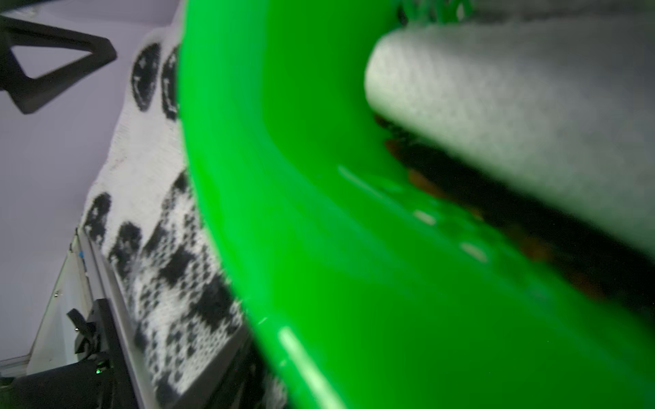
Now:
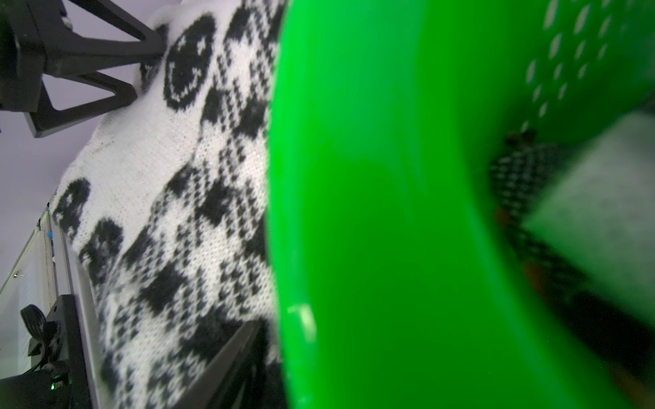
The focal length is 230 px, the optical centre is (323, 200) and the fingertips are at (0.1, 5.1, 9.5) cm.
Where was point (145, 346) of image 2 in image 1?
[165, 312]
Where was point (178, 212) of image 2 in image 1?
[184, 204]
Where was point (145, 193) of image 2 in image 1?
[156, 195]
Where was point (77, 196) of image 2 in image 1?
[101, 208]
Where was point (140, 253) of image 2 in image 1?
[156, 243]
